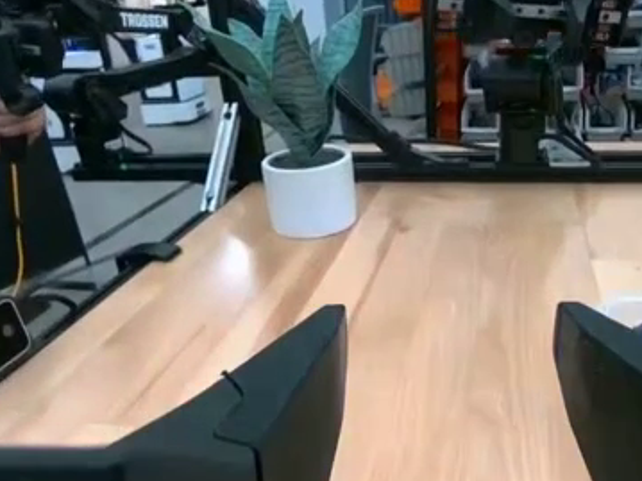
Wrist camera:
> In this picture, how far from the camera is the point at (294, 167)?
24.6 inches
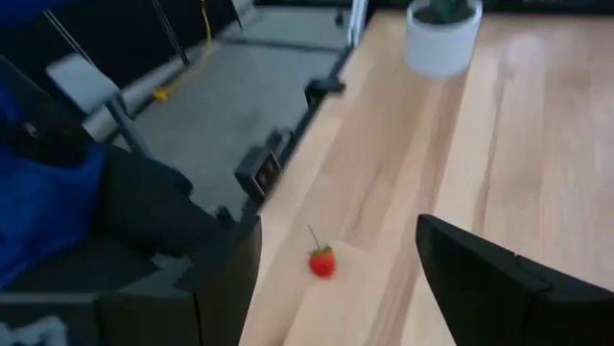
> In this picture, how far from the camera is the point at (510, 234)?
11.7 inches
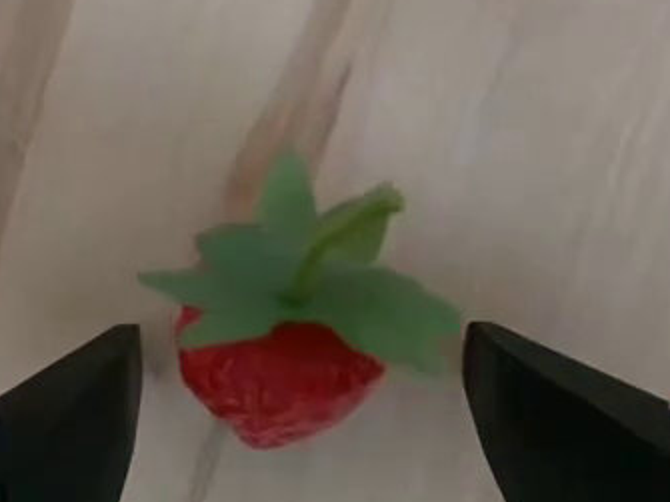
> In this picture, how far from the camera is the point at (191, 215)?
4.3 inches
